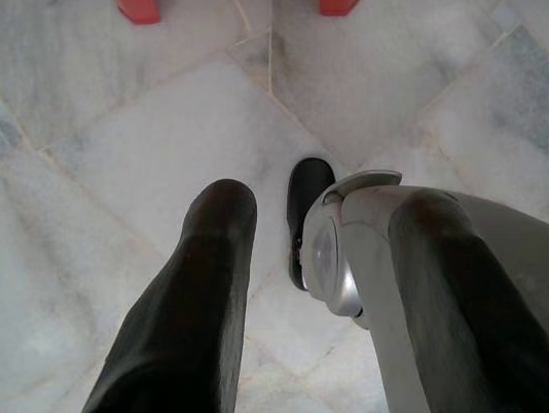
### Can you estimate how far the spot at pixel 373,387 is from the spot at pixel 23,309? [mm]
553 mm.

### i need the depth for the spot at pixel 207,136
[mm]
614 mm.

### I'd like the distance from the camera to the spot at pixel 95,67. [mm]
605 mm.

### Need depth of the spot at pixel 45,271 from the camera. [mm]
643 mm.

